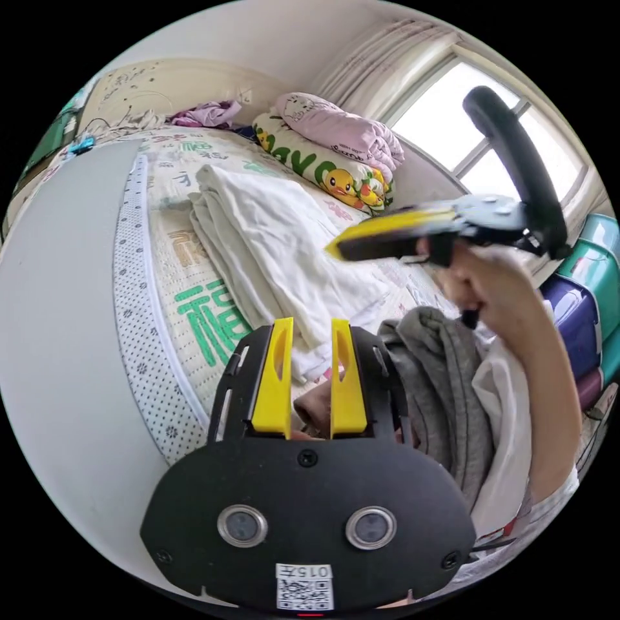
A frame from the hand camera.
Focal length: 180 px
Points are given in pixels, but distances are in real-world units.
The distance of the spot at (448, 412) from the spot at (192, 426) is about 22 cm.
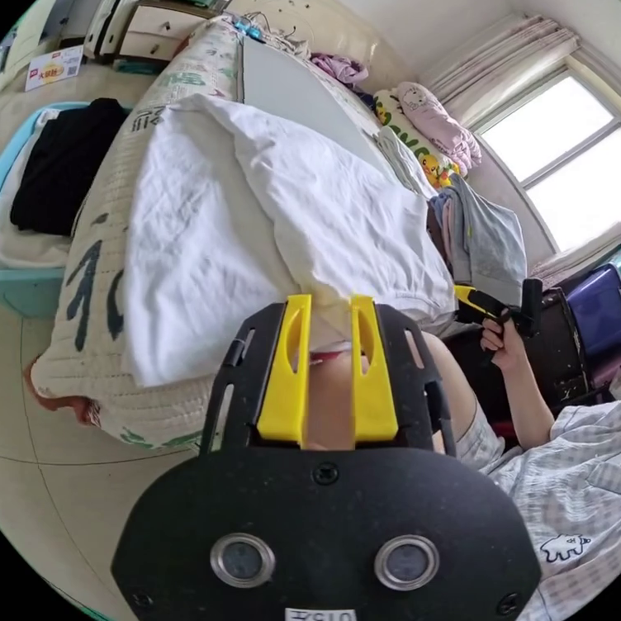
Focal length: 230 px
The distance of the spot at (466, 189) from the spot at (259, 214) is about 73 cm.
